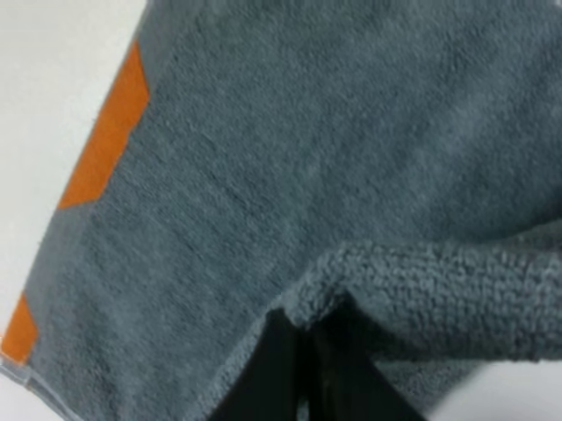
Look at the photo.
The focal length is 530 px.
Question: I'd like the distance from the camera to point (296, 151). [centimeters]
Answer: 22.8 cm.

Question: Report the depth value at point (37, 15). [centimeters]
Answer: 25.4 cm.

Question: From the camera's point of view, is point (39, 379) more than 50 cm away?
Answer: No.

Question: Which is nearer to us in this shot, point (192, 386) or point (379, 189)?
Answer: Point (379, 189).

